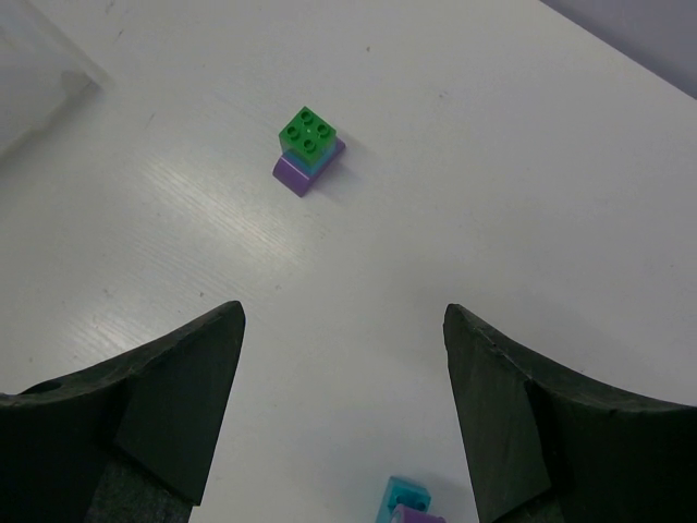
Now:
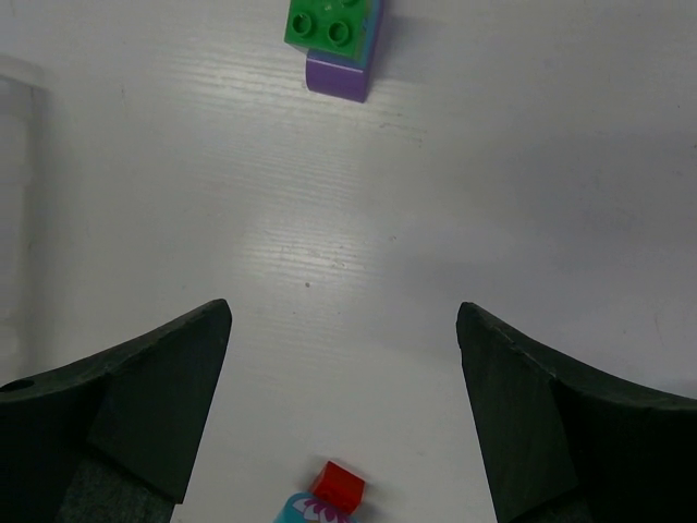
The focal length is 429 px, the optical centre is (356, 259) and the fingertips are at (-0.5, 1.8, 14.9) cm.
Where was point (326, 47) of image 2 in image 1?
[299, 149]
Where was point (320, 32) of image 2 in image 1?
[300, 140]
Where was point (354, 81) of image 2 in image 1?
[302, 180]
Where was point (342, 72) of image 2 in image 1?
[297, 174]
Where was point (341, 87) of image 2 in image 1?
[292, 181]
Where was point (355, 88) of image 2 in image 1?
[300, 186]
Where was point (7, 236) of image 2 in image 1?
out of view
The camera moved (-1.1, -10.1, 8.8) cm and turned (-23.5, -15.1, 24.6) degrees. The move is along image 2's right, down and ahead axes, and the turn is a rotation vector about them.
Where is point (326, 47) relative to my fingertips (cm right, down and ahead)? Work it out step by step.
Same point in image 1: (299, 149)
Lens distortion: small
With the camera's turn undone = (299, 149) rotated by (23.5, 15.1, -24.6) degrees = (319, -47)
Parallax in y = -47 - 47 = -94 px
Pixels from centre = -47 - 259 = -306 px
Depth = (focal length * move down - pixels from centre * move ahead) / parallax = (429 * (-10.1) - (-306) * 8.8) / (-94) = (-4332.9 - (-2692.8)) / (-94) = -1640.1 / (-94) = 17.4 cm
Right of the camera = (x - centre x) * depth / focal length = (326 - 356) * 17.4 / 429 = -1.2 cm
Down from the camera = (y - centre y) * depth / focal length = (47 - 259) * 17.4 / 429 = -8.6 cm
Offset = (right, down, depth) - fingertips = (-1.2, -8.6, 17.4) - (-0.5, 1.8, 14.9) = (-0.7, -10.4, 2.5) cm
Between the fingers? no
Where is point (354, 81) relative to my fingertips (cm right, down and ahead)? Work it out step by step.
Same point in image 1: (302, 180)
Lens distortion: small
With the camera's turn undone = (302, 180) rotated by (23.5, 15.1, -24.6) degrees = (340, -11)
Parallax in y = -11 - 81 = -92 px
Pixels from centre = -11 - 259 = -270 px
Depth = (focal length * move down - pixels from centre * move ahead) / parallax = (429 * (-10.1) - (-270) * 8.8) / (-92) = (-4332.9 - (-2376)) / (-92) = -1956.9 / (-92) = 21.3 cm
Right of the camera = (x - centre x) * depth / focal length = (354 - 356) * 21.3 / 429 = -0.1 cm
Down from the camera = (y - centre y) * depth / focal length = (81 - 259) * 21.3 / 429 = -8.8 cm
Offset = (right, down, depth) - fingertips = (-0.1, -8.8, 21.3) - (-0.5, 1.8, 14.9) = (0.4, -10.6, 6.4) cm
Between the fingers? no
